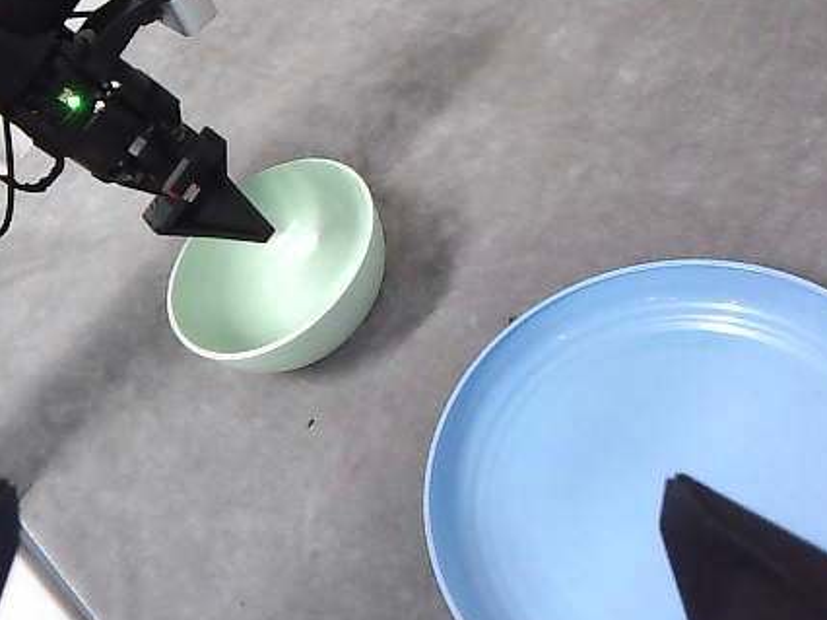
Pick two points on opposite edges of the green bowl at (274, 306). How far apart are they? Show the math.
Actual size ≈ 13.2 cm
Opposite edges: (206, 357), (364, 183)
Size in the image = √((364 - 206)² + (357 - 183)²) = 235 px
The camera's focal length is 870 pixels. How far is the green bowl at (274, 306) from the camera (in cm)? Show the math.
Depth = focal length · actual size / size in the image = 870 · 13.2 / 235 = 48.9 cm
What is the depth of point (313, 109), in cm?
62.4
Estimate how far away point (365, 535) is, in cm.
41.6
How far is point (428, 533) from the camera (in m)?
0.37
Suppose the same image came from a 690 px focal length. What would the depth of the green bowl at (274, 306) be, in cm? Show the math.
Depth = focal length · actual size / size in the image = 690 · 13.2 / 235 = 38.8 cm
